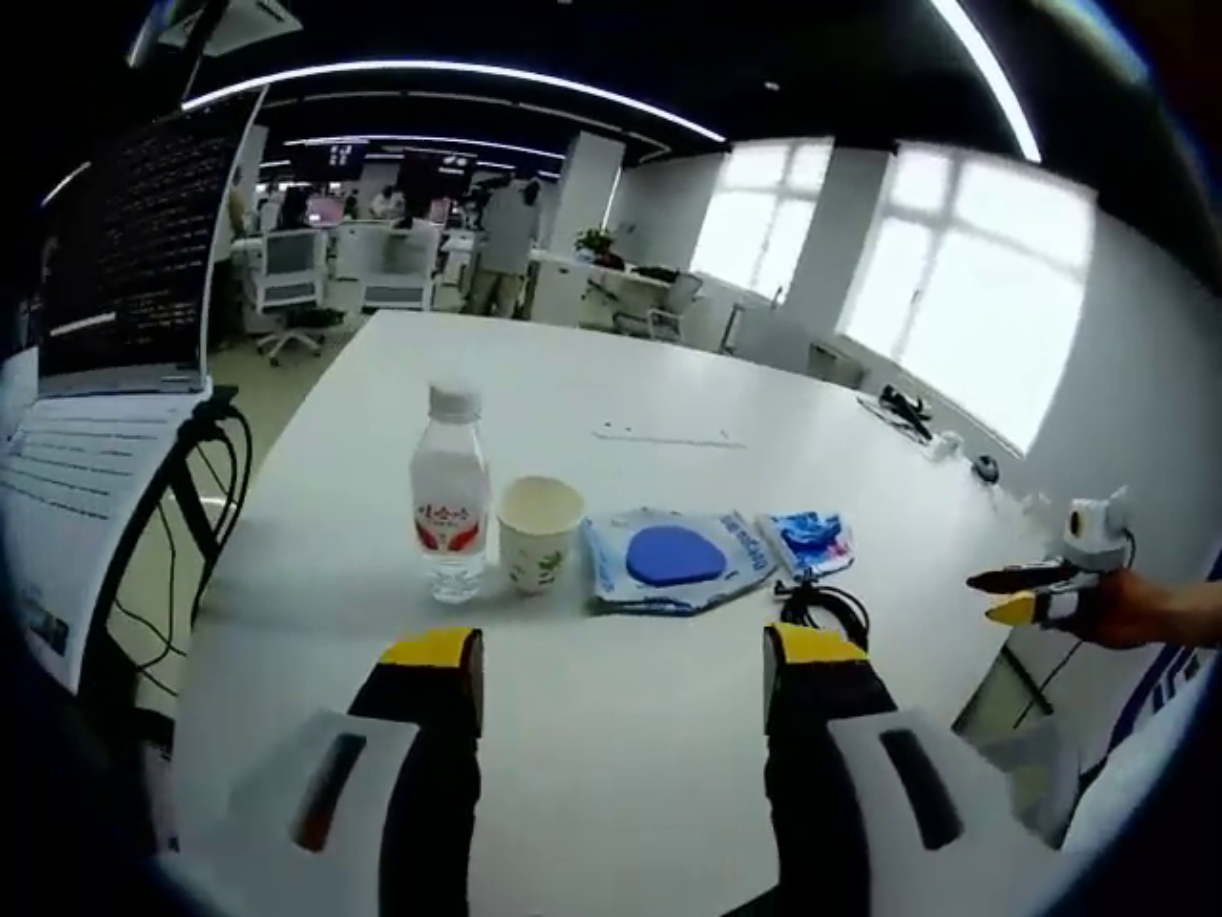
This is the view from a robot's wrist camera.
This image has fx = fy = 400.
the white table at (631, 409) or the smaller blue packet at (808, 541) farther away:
the white table
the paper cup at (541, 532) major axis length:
9.7 centimetres
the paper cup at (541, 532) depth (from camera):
28.6 centimetres
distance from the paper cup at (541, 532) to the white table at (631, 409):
44.4 centimetres
